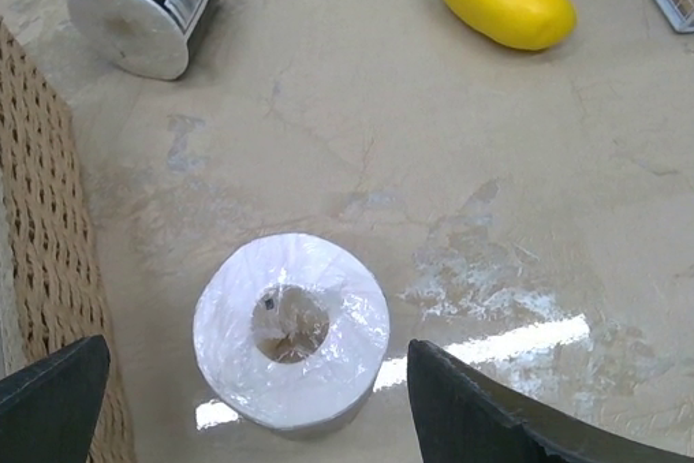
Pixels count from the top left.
Q: Should a planner that only sees the left half of the picture be able to grasp the fruit box located at <17, 247>?
Options: yes | no
A: yes
Q: Hit the fruit box located at <17, 247> from its right side, as seen in the image: would it move toward the picture's middle?
Options: no | yes
A: no
